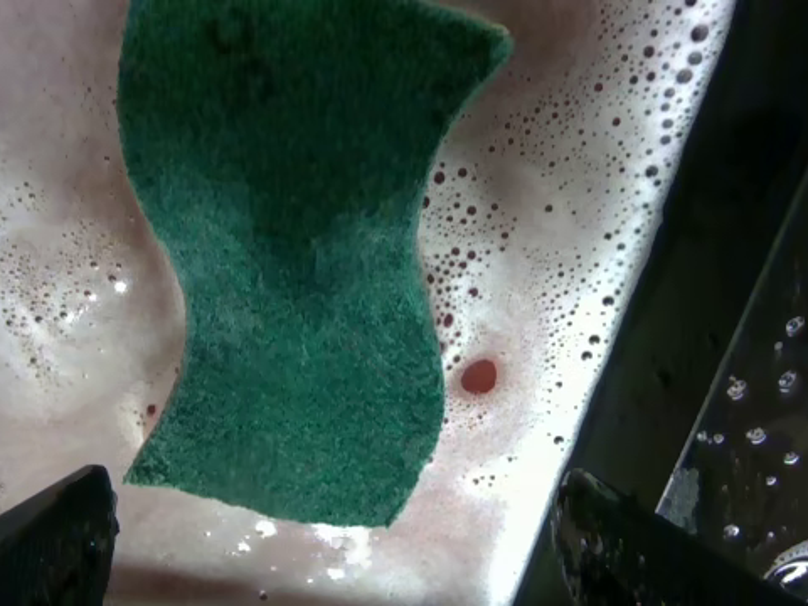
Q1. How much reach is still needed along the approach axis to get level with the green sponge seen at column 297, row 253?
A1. That'd be 3.0cm.

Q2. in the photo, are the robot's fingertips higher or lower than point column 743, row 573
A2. In the photo, the robot's fingertips appear higher than point column 743, row 573.

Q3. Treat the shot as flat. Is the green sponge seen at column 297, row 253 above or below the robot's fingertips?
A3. In the shot, the green sponge seen at column 297, row 253 is above the robot's fingertips.

